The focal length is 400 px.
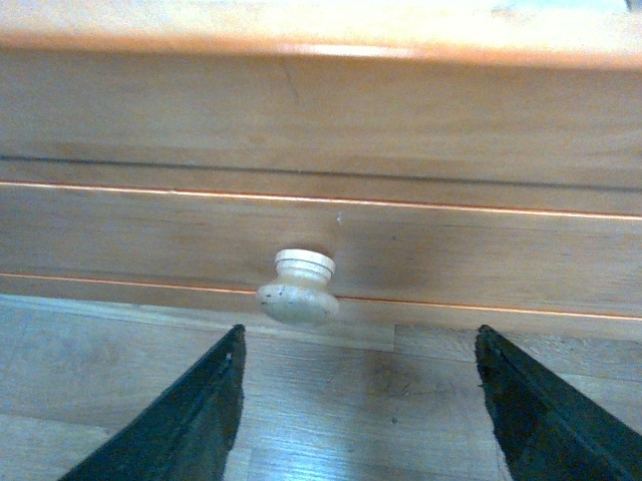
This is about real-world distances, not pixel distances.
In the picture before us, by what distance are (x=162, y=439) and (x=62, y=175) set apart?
6.9 cm

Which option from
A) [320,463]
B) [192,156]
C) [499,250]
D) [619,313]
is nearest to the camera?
[192,156]

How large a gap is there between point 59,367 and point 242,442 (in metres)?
0.23

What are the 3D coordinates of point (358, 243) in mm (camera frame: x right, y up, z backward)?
(11, 1, -114)

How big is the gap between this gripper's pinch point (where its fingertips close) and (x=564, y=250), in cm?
6.2

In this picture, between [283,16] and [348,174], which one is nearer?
[283,16]

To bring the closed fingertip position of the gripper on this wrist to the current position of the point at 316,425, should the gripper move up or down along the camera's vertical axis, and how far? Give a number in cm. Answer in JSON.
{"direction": "down", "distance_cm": 16.4}

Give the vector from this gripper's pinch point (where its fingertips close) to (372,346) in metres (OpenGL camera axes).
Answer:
(0.050, -0.091, -0.348)

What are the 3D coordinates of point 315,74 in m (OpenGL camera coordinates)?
(-0.001, 0.028, -0.066)

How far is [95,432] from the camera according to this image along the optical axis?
1.365ft

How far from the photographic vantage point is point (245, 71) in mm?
67

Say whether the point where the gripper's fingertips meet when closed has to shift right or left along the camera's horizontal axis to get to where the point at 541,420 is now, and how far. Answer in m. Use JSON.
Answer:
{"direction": "right", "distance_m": 0.032}

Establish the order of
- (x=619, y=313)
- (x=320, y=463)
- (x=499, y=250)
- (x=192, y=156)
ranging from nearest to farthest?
(x=192, y=156) < (x=499, y=250) < (x=619, y=313) < (x=320, y=463)

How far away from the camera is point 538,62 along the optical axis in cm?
6.2

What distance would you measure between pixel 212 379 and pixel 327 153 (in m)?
0.05

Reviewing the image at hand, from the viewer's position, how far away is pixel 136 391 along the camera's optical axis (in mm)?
435

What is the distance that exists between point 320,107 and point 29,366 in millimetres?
530

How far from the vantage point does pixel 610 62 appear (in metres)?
0.06

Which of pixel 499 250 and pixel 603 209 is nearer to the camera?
pixel 603 209

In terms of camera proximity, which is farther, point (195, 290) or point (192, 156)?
point (195, 290)

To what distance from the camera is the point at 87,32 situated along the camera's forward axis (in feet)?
0.21

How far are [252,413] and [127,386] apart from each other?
0.14 meters

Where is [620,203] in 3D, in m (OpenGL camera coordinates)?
(0.066, 0.009, -0.087)

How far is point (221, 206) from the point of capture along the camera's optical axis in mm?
102

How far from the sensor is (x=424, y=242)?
0.11 m

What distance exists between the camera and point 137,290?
18.1 cm

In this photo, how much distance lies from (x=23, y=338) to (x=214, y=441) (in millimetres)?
514
